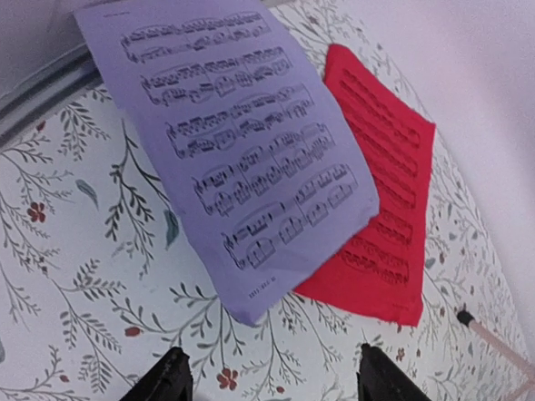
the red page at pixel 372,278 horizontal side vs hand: right
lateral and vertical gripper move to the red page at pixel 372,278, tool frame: 10 cm right, 11 cm down
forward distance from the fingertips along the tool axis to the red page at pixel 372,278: 18 cm
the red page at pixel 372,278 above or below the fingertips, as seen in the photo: above
